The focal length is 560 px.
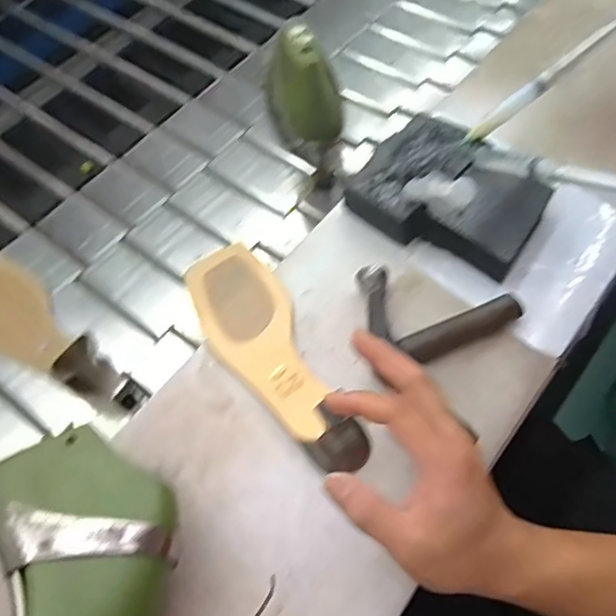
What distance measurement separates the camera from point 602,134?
0.579 meters

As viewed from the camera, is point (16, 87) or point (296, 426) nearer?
point (296, 426)

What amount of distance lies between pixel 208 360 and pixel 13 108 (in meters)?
0.524

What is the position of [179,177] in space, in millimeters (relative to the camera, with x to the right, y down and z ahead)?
(-144, -146, 683)

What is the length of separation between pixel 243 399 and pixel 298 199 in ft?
0.915

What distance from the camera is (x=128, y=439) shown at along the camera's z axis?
0.435 meters

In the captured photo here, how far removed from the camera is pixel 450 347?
0.446 metres

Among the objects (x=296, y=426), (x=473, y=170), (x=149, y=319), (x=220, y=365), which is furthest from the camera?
(x=149, y=319)

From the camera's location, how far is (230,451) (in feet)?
1.393

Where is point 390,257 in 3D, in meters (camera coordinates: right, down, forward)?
(0.077, -0.044, 0.510)

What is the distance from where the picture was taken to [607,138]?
1.891ft

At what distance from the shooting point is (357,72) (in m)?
0.758

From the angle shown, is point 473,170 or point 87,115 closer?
point 473,170

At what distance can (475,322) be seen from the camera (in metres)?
0.447

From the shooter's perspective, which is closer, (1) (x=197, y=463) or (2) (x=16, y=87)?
(1) (x=197, y=463)

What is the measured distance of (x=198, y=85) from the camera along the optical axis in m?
0.785

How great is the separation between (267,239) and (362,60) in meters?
0.317

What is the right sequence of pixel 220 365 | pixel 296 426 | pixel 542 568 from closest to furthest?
1. pixel 542 568
2. pixel 296 426
3. pixel 220 365

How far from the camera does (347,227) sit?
1.758ft

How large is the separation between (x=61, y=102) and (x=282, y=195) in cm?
34.4

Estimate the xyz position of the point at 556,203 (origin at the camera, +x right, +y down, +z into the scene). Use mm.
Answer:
(230, -95, 508)

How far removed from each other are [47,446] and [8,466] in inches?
0.94

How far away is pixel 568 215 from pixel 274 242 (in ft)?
0.961
